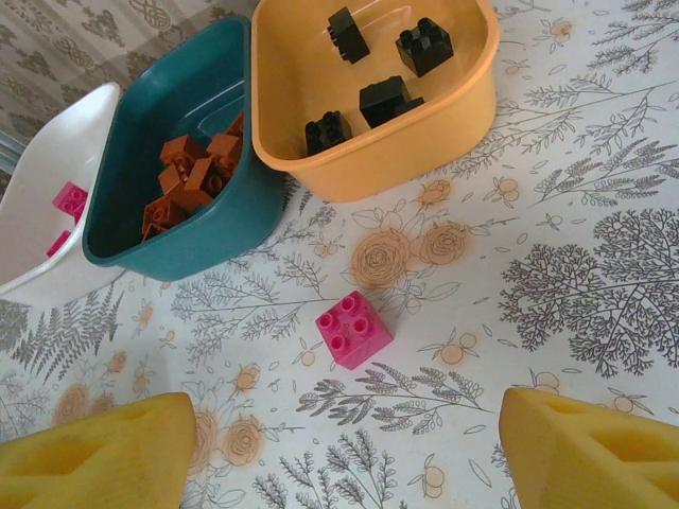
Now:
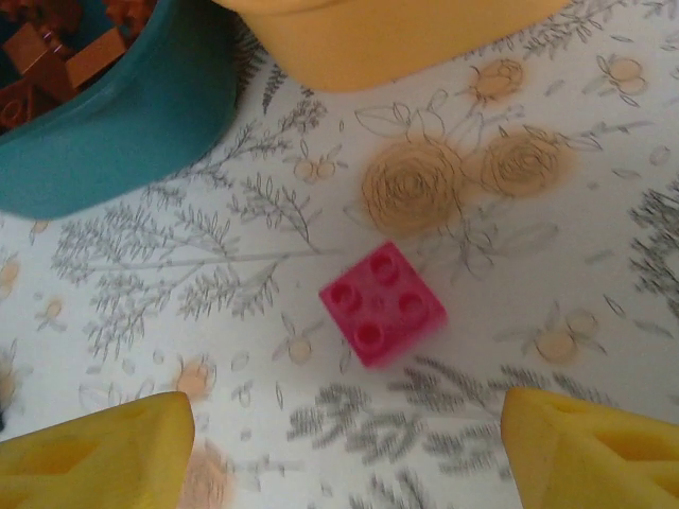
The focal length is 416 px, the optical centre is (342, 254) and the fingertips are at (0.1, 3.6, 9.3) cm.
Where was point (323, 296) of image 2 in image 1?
[316, 322]
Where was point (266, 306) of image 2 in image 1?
[291, 332]
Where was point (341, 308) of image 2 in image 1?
[325, 329]
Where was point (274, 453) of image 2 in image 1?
[288, 420]
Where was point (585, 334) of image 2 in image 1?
[469, 347]
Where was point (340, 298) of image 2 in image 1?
[325, 323]
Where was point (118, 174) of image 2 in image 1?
[213, 253]
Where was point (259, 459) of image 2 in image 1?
[280, 423]
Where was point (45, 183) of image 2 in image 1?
[171, 259]
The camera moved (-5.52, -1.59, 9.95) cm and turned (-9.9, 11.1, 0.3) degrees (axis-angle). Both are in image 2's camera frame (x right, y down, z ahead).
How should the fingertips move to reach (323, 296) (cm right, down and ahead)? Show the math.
In image 1: (316, 322)
Lens distortion: small
Without the rotation = (316, 322) rotated by (9.9, -11.1, -0.3) degrees = (234, 251)
Parallax in x = 234 - 323 = -89 px
Pixels from centre = 234 - 342 = -108 px
Depth = (focal length · move right - pixels from centre · move ahead) / parallax = (416 · (-5.52) - (-108) · 9.95) / (-89) = (-2296.32 - (-1074.6)) / (-89) = -1221.72 / (-89) = 13.7 cm
Right of the camera = (x - centre x) · depth / focal length = (323 - 342) · 13.7 / 416 = -0.6 cm
Down from the camera = (y - centre y) · depth / focal length = (296 - 254) · 13.7 / 416 = 1.4 cm
From the fingertips = (right, down, depth) - fingertips = (-0.6, 1.4, 13.7) - (0.1, 3.6, 9.3) = (-0.7, -2.2, 4.4) cm
Between the fingers? no
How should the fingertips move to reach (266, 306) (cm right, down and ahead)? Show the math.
In image 1: (291, 332)
Lens distortion: small
Without the rotation = (291, 332) rotated by (9.9, -11.1, -0.3) degrees = (208, 261)
Parallax in x = 208 - 266 = -58 px
Pixels from centre = 208 - 342 = -134 px
Depth = (focal length · move right - pixels from centre · move ahead) / parallax = (416 · (-5.52) - (-134) · 9.95) / (-58) = (-2296.32 - (-1333.3)) / (-58) = -963.02 / (-58) = 16.6 cm
Right of the camera = (x - centre x) · depth / focal length = (266 - 342) · 16.6 / 416 = -3.0 cm
Down from the camera = (y - centre y) · depth / focal length = (306 - 254) · 16.6 / 416 = 2.1 cm
From the fingertips = (right, down, depth) - fingertips = (-3.0, 2.1, 16.6) - (0.1, 3.6, 9.3) = (-3.1, -1.5, 7.3) cm
Between the fingers? no
